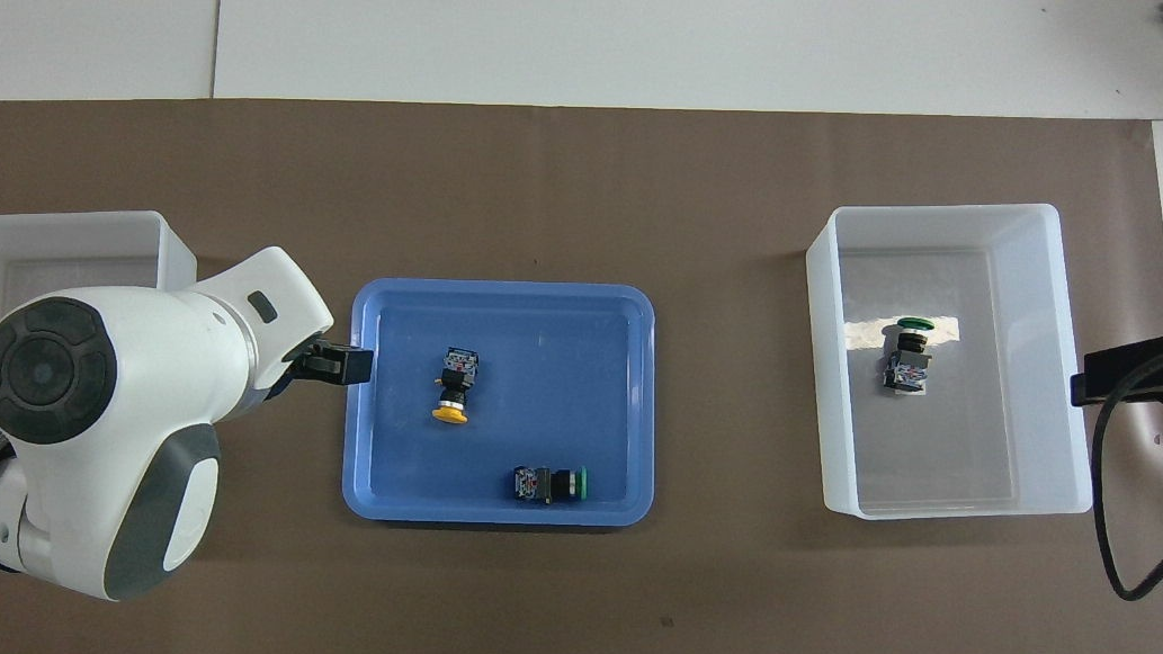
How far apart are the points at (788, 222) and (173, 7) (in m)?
0.793
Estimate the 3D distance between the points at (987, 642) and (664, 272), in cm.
54.5
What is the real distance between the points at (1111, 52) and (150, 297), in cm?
113.0
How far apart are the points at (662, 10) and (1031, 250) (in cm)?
51.6
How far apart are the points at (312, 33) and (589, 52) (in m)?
0.338
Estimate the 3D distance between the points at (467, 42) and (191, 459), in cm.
70.5
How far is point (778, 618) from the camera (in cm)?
85.3
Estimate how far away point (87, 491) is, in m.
0.399
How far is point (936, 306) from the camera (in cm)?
89.6
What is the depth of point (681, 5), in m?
0.961
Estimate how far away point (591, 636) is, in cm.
85.1
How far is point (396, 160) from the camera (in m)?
0.922
